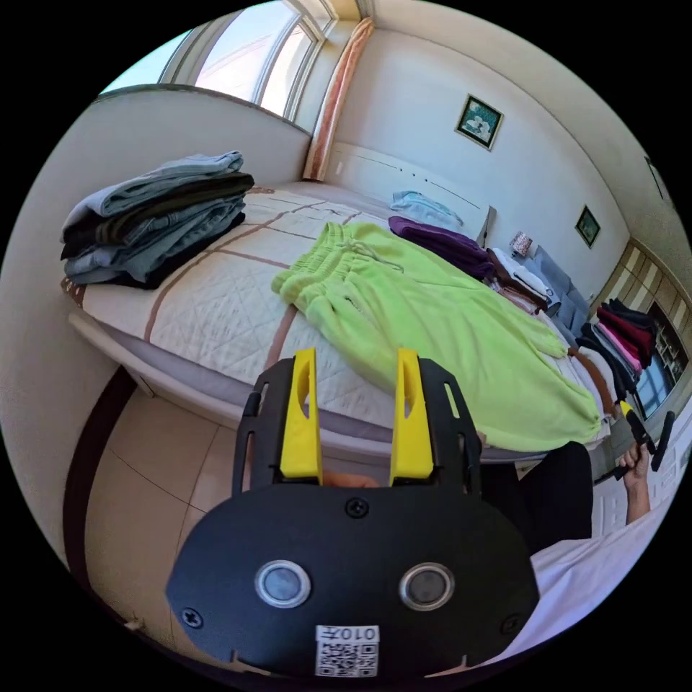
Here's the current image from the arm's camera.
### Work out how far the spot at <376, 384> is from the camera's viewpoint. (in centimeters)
24.6 cm

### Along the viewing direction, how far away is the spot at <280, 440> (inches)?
2.8 in

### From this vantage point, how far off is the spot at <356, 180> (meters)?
1.793 m

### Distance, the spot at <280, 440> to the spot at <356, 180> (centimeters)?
262.8 cm

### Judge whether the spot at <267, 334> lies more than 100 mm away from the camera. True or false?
True

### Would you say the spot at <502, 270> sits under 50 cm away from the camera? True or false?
False

